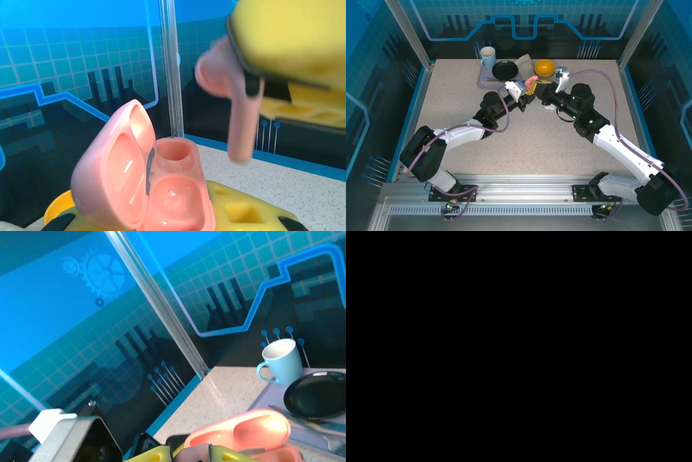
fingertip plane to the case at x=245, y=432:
0.030 metres.
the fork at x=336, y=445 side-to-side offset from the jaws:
Right 0.267 metres.
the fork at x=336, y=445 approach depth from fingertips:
0.241 metres.
